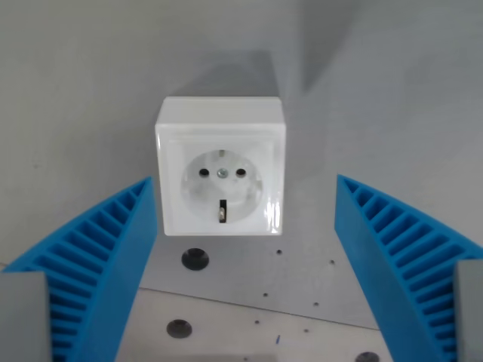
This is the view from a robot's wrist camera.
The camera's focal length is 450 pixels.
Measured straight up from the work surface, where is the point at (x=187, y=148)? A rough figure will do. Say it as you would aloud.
Five centimetres.

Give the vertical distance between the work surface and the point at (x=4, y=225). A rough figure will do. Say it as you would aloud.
Zero centimetres.

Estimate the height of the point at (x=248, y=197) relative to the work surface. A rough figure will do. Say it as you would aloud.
Four centimetres.

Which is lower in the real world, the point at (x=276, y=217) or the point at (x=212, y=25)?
The point at (x=212, y=25).

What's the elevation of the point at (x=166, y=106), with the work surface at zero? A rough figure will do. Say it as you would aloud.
Two centimetres.

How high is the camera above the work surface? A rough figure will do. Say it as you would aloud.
Twenty-five centimetres.

